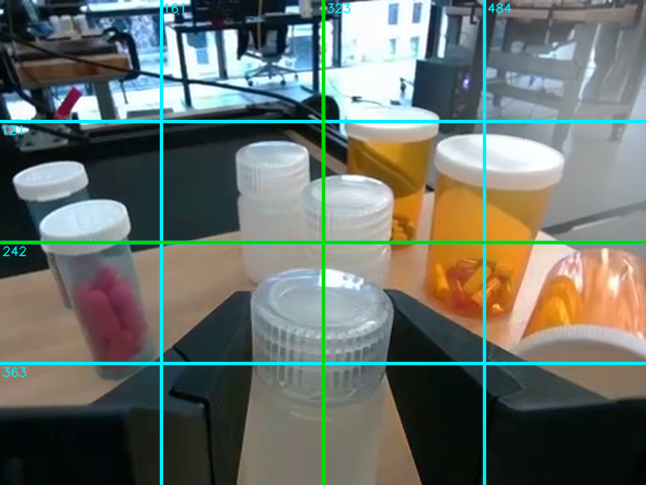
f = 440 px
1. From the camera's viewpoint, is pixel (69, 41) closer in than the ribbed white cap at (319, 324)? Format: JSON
{"answer": false}
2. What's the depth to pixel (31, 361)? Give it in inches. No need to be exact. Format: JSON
{"answer_in": 6}
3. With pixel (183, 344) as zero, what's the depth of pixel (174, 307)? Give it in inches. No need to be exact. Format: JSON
{"answer_in": 5}
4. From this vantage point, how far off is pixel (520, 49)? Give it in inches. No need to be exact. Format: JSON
{"answer_in": 112}
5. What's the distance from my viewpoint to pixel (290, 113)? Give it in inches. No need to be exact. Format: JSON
{"answer_in": 22}
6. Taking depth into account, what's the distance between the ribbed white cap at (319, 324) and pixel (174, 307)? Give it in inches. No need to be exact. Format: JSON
{"answer_in": 5}
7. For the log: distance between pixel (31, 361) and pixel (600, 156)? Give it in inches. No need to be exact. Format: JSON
{"answer_in": 122}
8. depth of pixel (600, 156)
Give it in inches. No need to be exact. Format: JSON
{"answer_in": 105}
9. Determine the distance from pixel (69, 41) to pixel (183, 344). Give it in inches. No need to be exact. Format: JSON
{"answer_in": 70}
